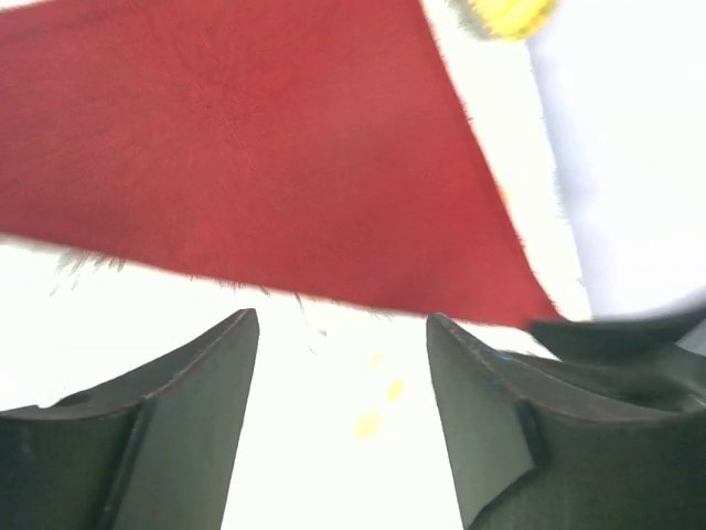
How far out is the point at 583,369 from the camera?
237 mm

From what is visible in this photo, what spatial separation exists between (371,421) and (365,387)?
0.032m

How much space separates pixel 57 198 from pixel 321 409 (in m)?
0.236

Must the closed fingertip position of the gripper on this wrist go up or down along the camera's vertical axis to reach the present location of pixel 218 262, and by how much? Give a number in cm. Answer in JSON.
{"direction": "up", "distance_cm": 2.3}

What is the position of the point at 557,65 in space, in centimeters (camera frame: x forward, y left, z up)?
(51.0, -25.4, 24.2)

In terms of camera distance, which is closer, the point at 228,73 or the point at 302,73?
the point at 228,73

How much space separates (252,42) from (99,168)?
141 mm

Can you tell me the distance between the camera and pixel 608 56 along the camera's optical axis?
471mm

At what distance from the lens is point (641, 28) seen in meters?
0.440

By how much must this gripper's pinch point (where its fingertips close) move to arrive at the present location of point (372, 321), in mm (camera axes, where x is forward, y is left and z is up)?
(227, -26, -28)

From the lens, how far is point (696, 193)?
18.29 inches

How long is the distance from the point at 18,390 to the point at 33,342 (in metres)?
0.027

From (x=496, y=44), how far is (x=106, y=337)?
0.470 meters

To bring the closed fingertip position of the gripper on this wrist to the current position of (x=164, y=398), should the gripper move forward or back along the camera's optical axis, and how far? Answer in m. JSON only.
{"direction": "back", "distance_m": 0.072}

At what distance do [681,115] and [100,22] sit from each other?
1.748ft

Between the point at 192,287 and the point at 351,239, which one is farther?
the point at 351,239

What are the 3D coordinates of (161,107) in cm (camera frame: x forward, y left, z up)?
(27.7, 11.8, 10.4)

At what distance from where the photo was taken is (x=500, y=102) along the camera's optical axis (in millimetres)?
472

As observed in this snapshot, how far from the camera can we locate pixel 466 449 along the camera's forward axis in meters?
0.104

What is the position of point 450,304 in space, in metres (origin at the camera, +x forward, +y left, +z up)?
(0.430, -0.105, -0.035)

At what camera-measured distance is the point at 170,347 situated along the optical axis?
0.930ft

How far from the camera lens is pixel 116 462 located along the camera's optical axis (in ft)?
0.200

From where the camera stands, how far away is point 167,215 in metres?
0.280

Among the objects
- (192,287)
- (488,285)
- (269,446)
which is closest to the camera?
(192,287)

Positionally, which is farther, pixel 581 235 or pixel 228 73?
pixel 581 235

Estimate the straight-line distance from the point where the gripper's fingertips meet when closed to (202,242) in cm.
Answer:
17.5

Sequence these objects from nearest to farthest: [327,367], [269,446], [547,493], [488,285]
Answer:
[547,493] → [269,446] → [327,367] → [488,285]
